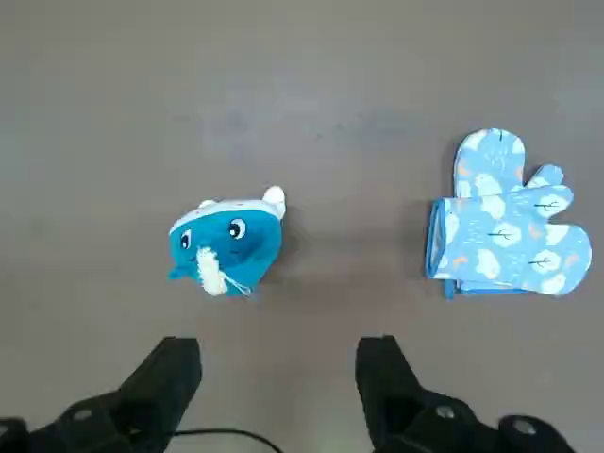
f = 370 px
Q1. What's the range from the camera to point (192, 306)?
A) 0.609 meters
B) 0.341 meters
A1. A)

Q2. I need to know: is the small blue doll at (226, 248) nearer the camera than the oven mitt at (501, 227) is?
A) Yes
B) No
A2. A)

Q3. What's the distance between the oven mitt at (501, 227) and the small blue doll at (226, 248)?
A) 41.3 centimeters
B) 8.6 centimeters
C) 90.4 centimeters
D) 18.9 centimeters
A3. A)

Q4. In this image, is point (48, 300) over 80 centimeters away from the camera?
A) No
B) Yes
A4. A)

